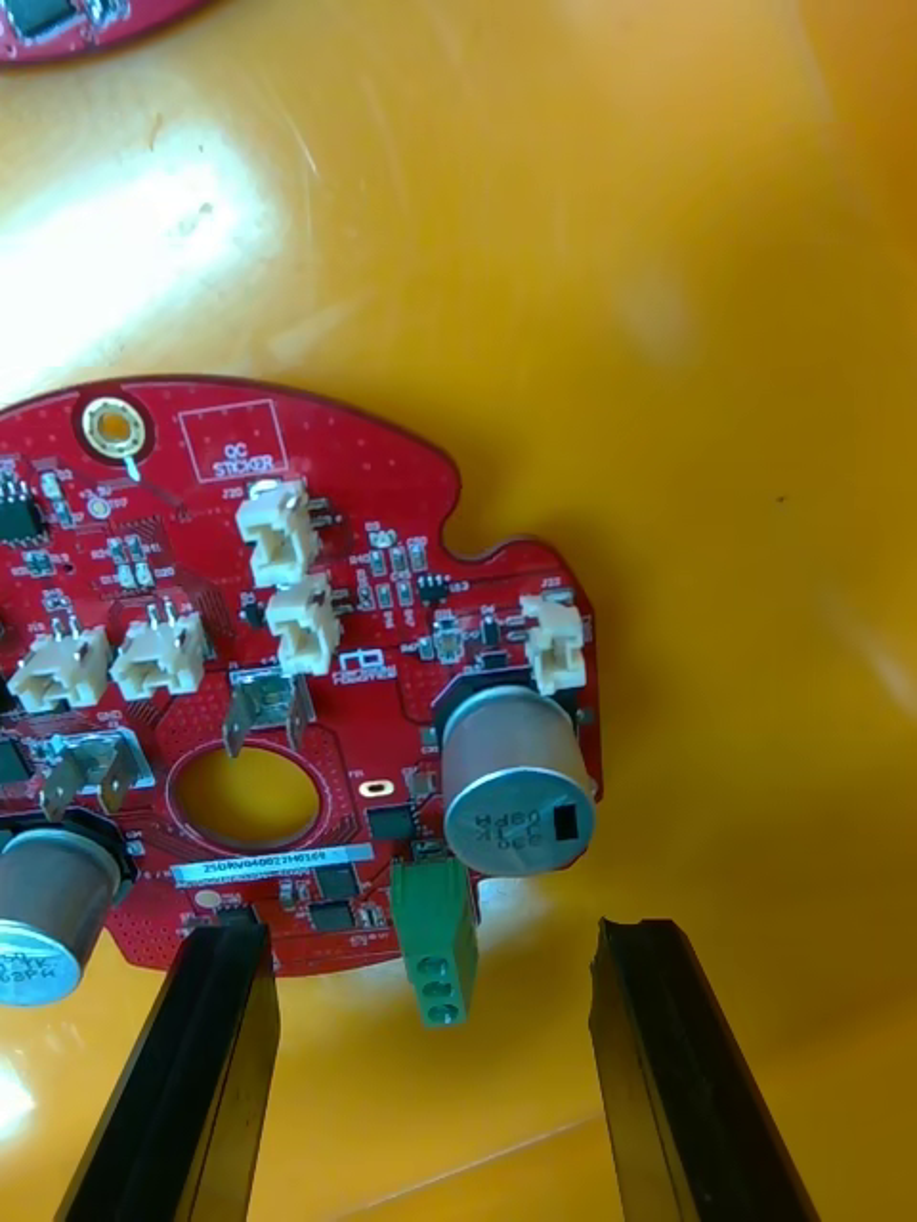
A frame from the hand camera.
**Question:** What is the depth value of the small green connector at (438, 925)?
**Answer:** 9.6 cm

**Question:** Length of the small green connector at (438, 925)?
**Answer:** 2.1 cm

